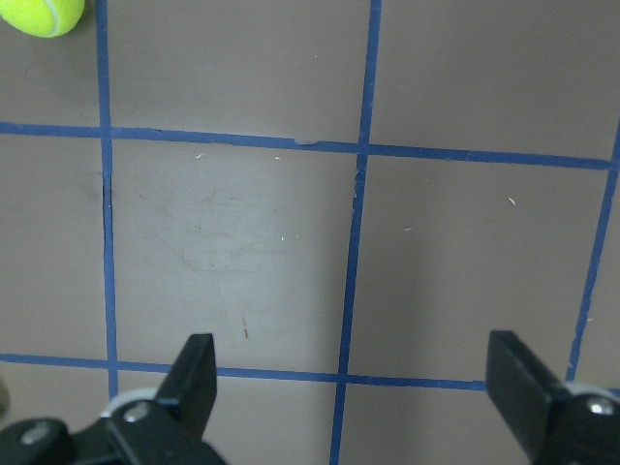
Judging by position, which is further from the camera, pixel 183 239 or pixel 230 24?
pixel 183 239

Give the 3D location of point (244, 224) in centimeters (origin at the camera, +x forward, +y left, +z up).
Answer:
(43.7, 7.1, 0.6)

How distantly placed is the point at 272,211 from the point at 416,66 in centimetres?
18.7

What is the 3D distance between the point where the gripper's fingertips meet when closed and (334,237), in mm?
284

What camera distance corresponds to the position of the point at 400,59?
40.5 centimetres

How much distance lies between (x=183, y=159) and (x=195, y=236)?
7.5 centimetres

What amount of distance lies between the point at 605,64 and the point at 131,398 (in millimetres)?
567

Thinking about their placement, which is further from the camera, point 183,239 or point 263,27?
point 183,239

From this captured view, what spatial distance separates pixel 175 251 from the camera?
1.453ft

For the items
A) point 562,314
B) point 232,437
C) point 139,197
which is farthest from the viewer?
point 232,437

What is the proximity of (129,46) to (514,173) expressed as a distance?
14.61 inches

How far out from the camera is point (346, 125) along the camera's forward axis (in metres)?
0.417

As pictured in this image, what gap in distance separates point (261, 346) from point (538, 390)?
1.253 ft

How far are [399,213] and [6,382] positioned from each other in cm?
44.5

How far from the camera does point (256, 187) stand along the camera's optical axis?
16.91 inches

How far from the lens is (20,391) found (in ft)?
1.565

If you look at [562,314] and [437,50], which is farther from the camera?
[562,314]

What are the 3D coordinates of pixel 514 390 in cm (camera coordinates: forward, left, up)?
(12.3, -5.4, -4.4)

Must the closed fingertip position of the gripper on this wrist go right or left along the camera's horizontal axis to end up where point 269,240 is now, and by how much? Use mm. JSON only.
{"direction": "left", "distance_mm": 58}

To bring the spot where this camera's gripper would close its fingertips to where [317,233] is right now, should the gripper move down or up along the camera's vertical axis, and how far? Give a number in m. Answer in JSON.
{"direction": "up", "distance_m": 0.036}

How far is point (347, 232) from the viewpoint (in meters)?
0.440

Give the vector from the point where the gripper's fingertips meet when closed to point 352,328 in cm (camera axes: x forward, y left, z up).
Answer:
(30.3, -2.3, -6.1)

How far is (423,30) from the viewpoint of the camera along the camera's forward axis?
0.400m

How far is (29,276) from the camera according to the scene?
0.448 metres

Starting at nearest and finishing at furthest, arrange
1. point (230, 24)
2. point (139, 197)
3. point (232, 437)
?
point (230, 24)
point (139, 197)
point (232, 437)

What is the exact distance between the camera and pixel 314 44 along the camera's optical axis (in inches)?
15.81

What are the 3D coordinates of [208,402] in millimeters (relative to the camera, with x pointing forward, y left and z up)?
(136, 33, -51)
